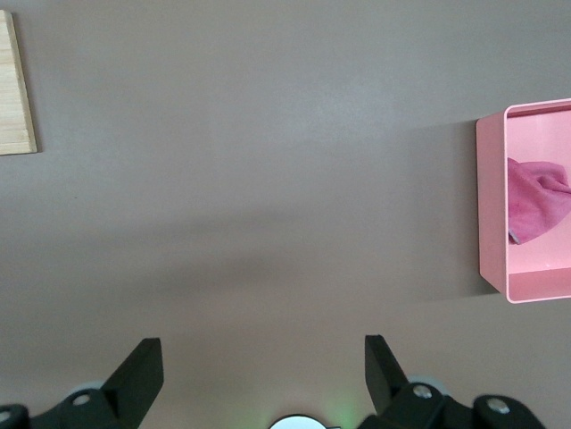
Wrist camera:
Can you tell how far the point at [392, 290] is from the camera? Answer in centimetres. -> about 67.2 centimetres
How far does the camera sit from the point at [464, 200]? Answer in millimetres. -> about 642 millimetres
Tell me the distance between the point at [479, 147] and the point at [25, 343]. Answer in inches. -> about 37.8 inches
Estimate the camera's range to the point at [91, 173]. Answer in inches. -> about 25.2 inches
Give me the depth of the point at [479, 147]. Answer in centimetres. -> about 61.4 centimetres
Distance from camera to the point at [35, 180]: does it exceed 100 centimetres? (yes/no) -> no
